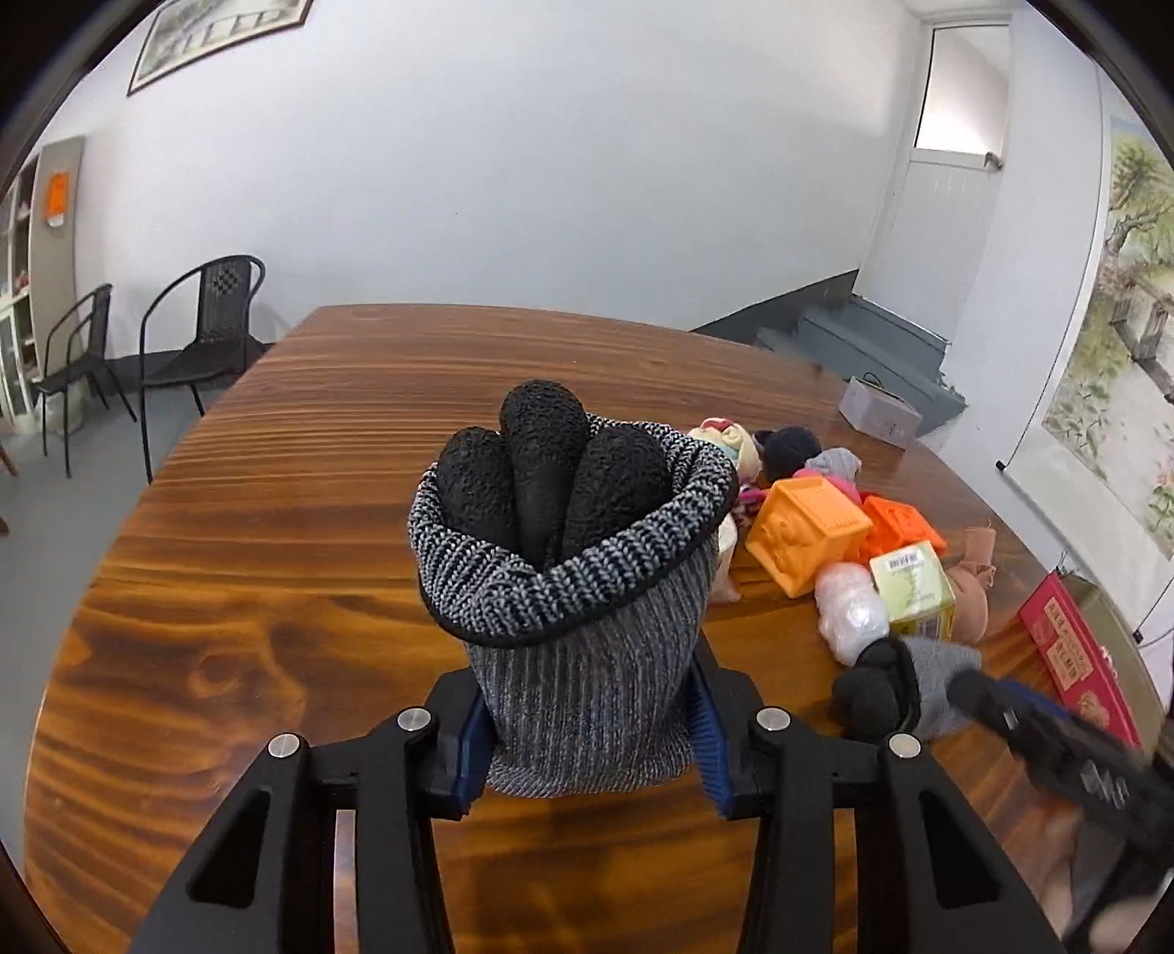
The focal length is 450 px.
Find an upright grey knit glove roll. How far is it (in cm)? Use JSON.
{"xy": [588, 661], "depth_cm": 7.1}
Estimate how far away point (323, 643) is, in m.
0.174
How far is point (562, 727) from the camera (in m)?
0.080
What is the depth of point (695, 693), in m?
0.090
